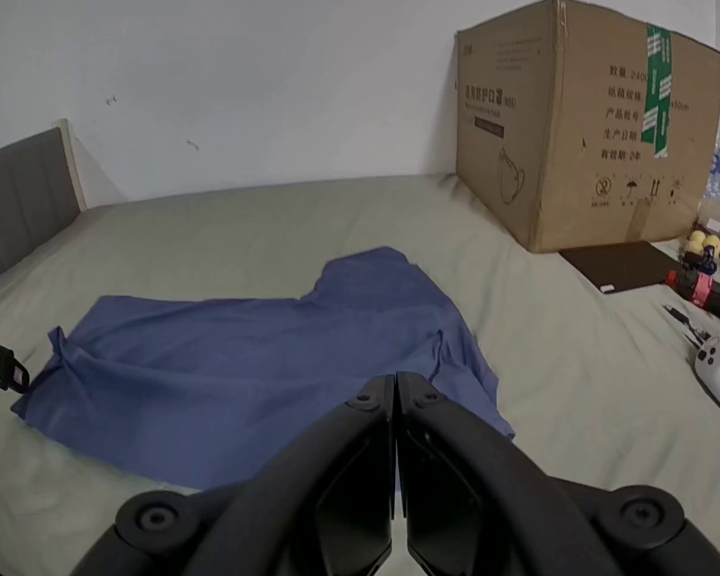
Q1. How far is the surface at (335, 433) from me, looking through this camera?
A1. 78 millimetres

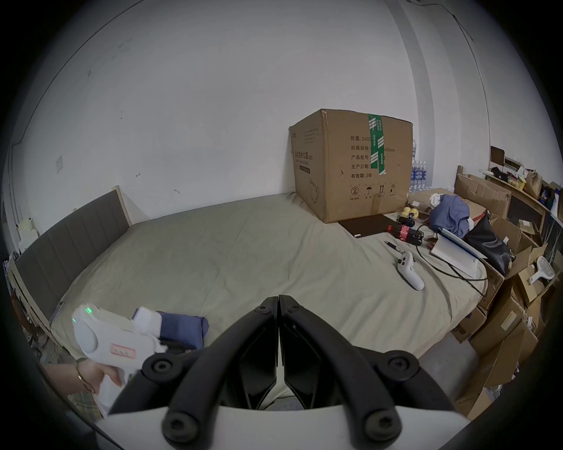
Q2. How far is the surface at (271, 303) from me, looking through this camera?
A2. 94 millimetres

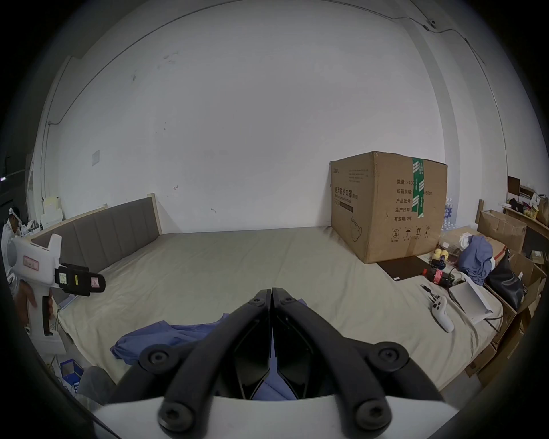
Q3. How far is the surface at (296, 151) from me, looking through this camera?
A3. 1099 millimetres

